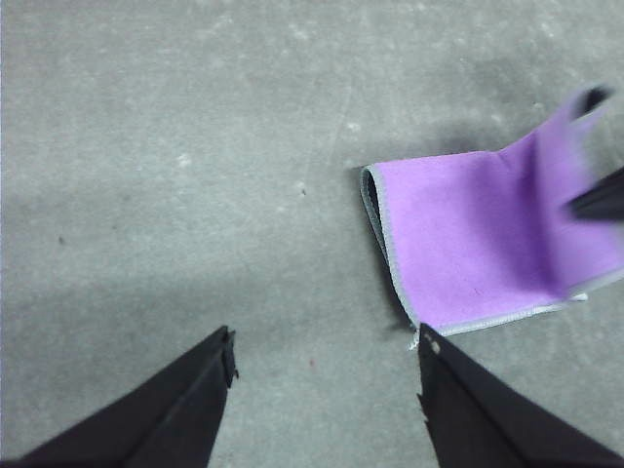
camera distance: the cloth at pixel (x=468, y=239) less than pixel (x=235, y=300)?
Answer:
nope
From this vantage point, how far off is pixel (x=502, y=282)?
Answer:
about 31.0 cm
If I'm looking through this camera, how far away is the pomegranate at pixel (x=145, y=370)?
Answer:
no pomegranate in this image
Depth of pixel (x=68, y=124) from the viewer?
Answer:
about 28.2 cm
